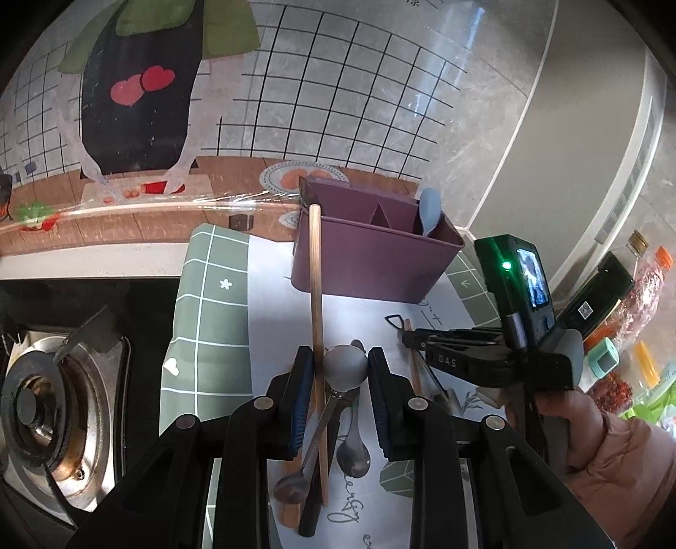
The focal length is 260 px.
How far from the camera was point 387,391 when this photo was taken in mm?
87

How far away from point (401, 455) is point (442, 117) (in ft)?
1.229

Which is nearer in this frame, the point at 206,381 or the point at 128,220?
the point at 206,381

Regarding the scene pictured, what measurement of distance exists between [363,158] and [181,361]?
30.9 centimetres

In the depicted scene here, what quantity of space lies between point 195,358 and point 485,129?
47.4 cm

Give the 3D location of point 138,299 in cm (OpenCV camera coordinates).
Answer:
(-21.7, 1.5, 22.0)

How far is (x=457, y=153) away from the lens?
327mm

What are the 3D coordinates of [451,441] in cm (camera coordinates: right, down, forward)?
(3.1, 4.4, 5.8)

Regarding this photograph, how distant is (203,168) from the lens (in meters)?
0.258

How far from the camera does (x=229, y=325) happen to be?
232mm

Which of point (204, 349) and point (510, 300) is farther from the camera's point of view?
point (204, 349)

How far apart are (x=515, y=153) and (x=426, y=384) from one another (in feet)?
1.283

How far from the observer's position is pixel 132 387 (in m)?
0.159

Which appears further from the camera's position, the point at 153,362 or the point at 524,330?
the point at 153,362

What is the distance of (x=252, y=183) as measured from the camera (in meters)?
0.295

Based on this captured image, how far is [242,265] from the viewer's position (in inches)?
11.46

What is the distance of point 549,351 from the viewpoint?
11.4cm

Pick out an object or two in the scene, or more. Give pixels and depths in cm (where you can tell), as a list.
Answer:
- round-headed spoon (344, 367): 11.5 cm
- chopstick (314, 270)
